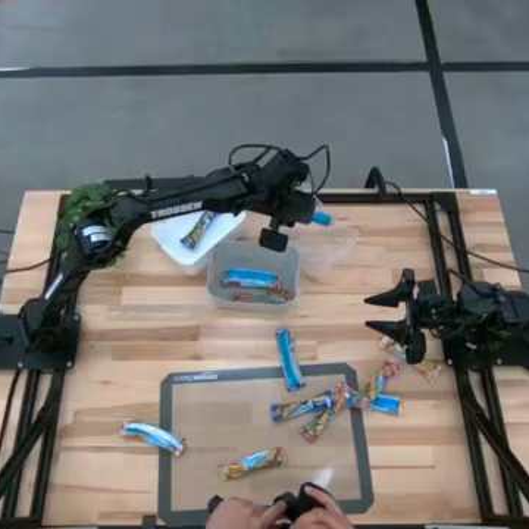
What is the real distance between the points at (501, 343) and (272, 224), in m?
0.512
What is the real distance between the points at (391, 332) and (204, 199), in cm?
42.5
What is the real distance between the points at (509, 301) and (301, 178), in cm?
44.9
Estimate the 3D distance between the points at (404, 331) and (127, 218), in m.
0.517
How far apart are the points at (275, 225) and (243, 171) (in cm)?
15.3
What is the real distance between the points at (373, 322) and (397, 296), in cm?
7.6
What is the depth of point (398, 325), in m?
0.852
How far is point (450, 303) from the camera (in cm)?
86.2
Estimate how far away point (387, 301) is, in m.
0.917
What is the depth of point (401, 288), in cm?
88.9
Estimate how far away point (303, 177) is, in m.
0.944
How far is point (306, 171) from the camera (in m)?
0.945
